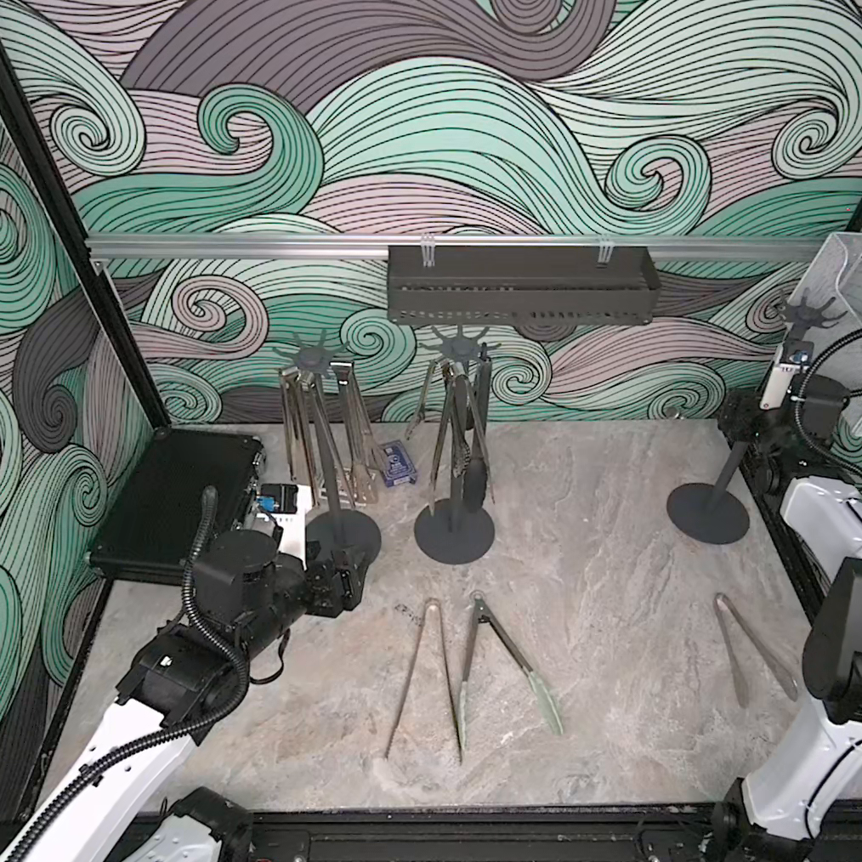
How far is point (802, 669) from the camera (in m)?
0.56
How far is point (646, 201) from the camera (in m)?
0.94
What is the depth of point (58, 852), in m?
0.42
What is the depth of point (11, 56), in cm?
78.5
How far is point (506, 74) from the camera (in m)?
0.80
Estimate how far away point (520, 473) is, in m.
1.17
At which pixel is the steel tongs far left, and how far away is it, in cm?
(297, 382), 73.2 cm
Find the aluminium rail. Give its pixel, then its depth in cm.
(99, 247), 96.5 cm
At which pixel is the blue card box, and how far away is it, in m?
(397, 466), 1.147 m
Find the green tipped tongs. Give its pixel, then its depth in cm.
(479, 610), 96.1 cm
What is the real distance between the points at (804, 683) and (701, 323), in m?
0.74
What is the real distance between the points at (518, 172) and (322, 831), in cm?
93.7
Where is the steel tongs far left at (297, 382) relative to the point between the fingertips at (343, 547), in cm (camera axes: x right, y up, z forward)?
-5.2, 19.7, -0.9
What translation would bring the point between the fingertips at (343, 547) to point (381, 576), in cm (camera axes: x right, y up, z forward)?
2.4, -7.9, 27.6
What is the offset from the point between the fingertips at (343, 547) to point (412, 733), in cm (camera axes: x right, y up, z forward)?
8.1, -27.1, 11.7
